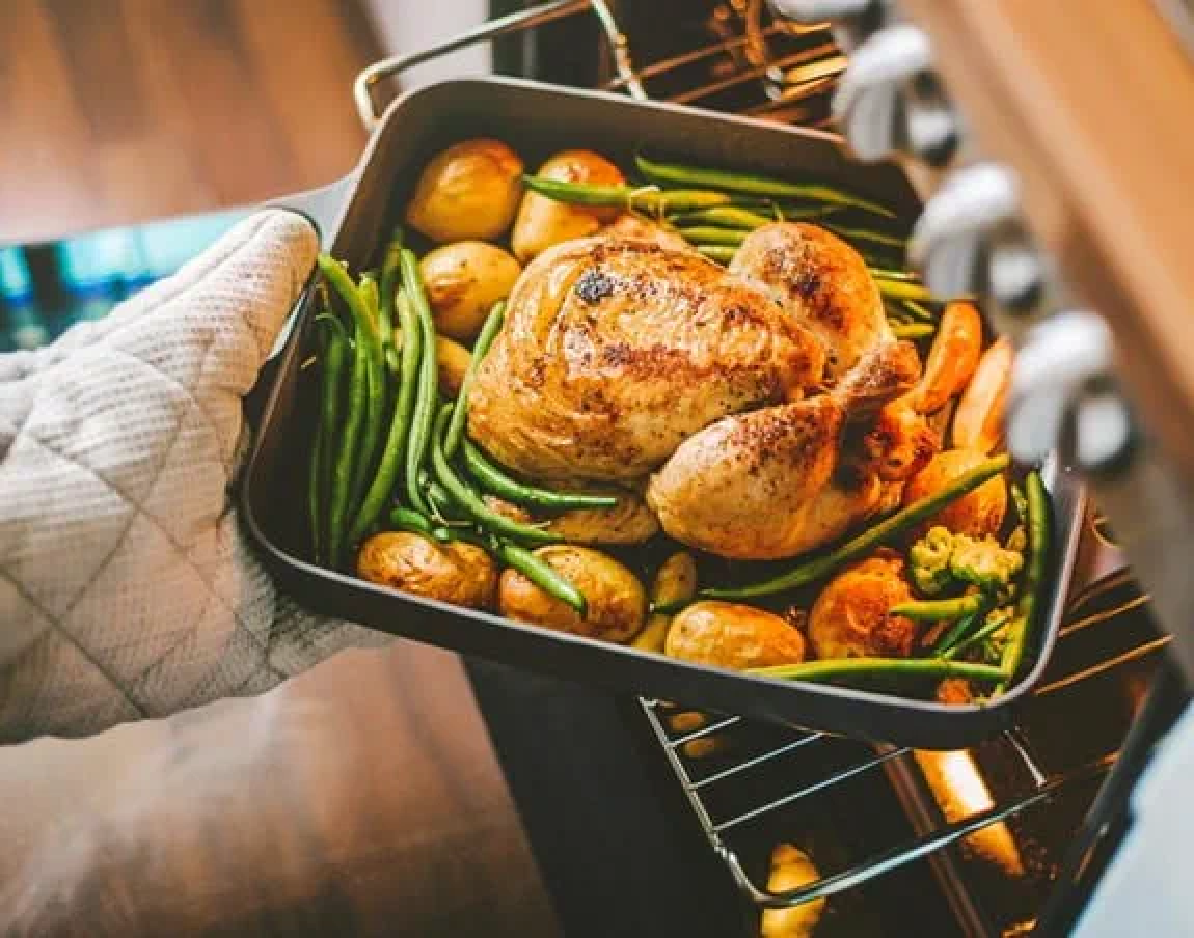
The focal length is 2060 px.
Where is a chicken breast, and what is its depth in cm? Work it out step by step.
Location: (628, 360)
Opposite edges: (470, 397), (798, 322)
Size in pixels = √((798 − 470)² + (397 − 322)²) = 336 px
Real size ≈ 13.3 cm
Depth = focal length × real size / size in pixels = 2060 × 13.3 / 336 = 81.5 cm
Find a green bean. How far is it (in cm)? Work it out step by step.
Location: (866, 538)
Opposite edges: (700, 596), (1008, 463)
Size in pixels = √((1008 − 700)² + (596 − 463)²) = 335 px
Real size ≈ 13.4 cm
Depth = focal length × real size / size in pixels = 2060 × 13.4 / 335 = 82.4 cm
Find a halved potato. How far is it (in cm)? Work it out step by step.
Location: (592, 584)
Opposite edges: (499, 586), (644, 602)
Size in pixels = √((644 − 499)² + (602 − 586)²) = 146 px
Real size ≈ 5.8 cm
Depth = focal length × real size / size in pixels = 2060 × 5.8 / 146 = 81.8 cm
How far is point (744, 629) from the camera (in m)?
0.804
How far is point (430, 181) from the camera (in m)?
0.925
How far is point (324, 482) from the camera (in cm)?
85.2
